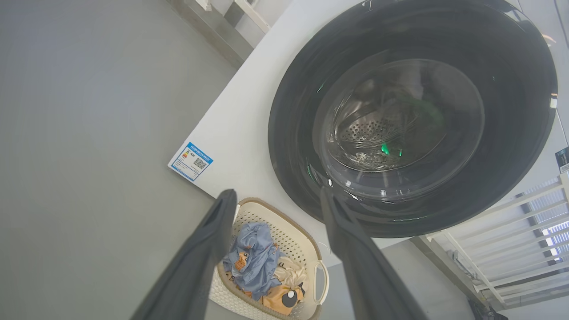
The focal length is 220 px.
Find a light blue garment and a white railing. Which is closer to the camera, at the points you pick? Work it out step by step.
Light blue garment: pixel (254, 242), depth ≈ 50.0 cm
White railing: pixel (494, 240), depth ≈ 164.6 cm
Comparison: 50.0 < 164.6
Answer: light blue garment
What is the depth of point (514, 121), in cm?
36.0
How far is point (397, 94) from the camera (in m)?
0.41
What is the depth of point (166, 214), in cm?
49.4
